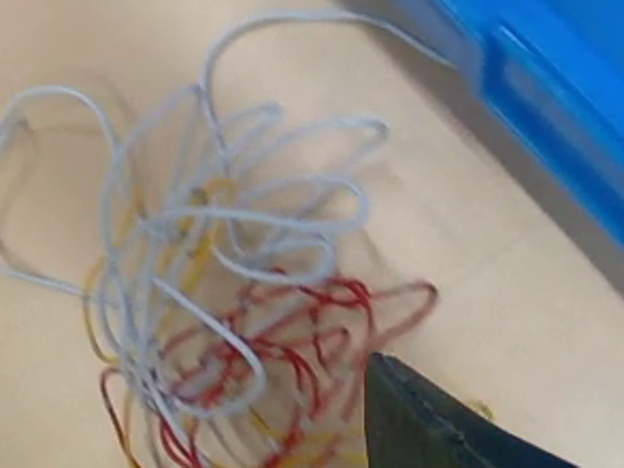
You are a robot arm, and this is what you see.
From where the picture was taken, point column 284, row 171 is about 237 millimetres away.
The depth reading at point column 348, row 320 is 229 millimetres.
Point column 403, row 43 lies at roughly 238 millimetres from the camera.
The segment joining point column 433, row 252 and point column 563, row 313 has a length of 36 millimetres.
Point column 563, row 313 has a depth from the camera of 223 millimetres.
